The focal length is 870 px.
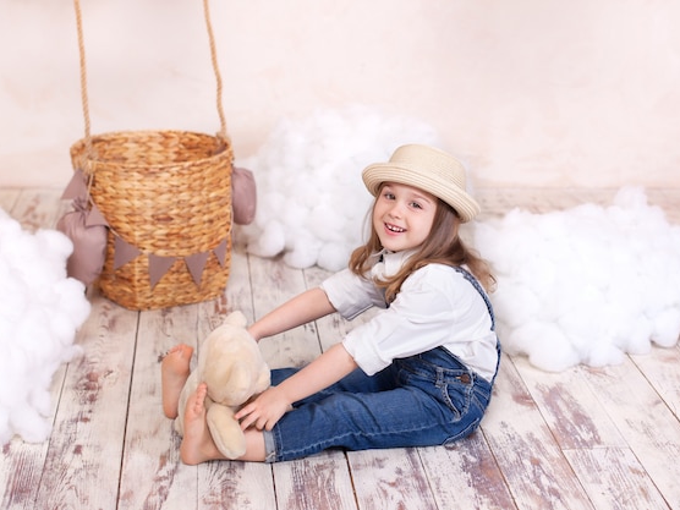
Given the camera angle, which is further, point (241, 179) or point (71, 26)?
point (71, 26)

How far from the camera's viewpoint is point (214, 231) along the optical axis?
6.92 feet

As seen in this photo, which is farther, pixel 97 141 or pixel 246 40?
pixel 246 40

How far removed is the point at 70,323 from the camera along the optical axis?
6.01 feet

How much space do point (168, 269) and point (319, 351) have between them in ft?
1.38

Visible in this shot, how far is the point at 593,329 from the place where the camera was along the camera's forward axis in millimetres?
1937

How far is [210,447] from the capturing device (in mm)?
1505

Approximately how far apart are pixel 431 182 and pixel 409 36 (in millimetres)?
1452

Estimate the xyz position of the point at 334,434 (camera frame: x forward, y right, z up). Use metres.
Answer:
(1.54, -0.01, -0.32)

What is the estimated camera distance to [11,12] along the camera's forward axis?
8.84ft

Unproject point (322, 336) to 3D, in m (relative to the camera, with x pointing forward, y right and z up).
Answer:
(2.01, -0.04, -0.19)

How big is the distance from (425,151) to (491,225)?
0.58 m

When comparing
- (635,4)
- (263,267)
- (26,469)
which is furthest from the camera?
(635,4)

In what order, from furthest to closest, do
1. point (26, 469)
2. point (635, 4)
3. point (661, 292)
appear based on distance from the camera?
1. point (635, 4)
2. point (661, 292)
3. point (26, 469)

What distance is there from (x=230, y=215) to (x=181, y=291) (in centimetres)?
22

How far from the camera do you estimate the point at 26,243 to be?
1.83 m

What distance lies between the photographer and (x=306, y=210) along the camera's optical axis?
2.42m

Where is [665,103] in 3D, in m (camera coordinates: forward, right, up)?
(3.10, 1.15, 0.54)

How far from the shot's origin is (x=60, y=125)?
283cm

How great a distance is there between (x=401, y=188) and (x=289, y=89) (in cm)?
137

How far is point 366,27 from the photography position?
285 centimetres

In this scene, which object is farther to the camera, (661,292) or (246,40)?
(246,40)

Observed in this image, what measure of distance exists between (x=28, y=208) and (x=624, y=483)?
6.47ft
